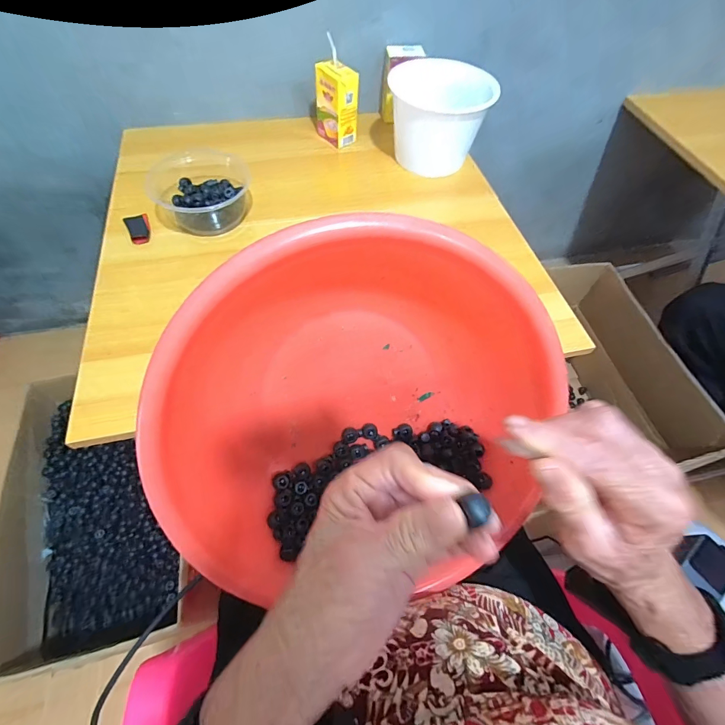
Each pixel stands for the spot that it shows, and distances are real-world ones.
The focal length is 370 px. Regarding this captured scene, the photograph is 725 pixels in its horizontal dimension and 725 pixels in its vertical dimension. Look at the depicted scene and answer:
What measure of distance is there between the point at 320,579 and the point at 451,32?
0.82 metres

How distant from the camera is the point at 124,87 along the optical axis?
1.955ft

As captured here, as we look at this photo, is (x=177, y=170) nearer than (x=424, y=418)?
No

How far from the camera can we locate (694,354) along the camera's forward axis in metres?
0.71

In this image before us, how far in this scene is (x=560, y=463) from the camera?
0.643ft

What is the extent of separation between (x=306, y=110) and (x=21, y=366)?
0.97 m

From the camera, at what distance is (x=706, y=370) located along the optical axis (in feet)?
2.32

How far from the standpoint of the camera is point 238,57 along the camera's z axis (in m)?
0.60

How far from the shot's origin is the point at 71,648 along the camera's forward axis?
2.096ft

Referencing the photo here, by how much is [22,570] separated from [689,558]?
39.12 inches

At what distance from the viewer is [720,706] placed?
0.23m

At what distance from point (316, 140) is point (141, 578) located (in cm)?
85.1

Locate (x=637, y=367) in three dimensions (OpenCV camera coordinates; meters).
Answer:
(0.597, 0.011, 0.800)

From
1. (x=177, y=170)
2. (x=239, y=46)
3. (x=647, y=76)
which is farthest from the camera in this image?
(x=647, y=76)

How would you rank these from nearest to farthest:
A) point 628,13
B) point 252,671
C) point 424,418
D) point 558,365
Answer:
point 252,671 < point 558,365 < point 424,418 < point 628,13

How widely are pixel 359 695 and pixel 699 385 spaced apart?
77.7 centimetres

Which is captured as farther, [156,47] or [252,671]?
[156,47]

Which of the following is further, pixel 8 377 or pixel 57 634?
pixel 8 377

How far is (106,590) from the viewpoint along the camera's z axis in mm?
652

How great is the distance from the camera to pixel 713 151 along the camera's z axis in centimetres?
80.2

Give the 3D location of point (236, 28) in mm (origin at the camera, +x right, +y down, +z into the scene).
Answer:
(-197, -520, 574)

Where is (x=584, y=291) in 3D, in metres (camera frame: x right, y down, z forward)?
(0.551, -0.177, 0.914)

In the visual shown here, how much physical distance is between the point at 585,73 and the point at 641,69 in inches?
5.07
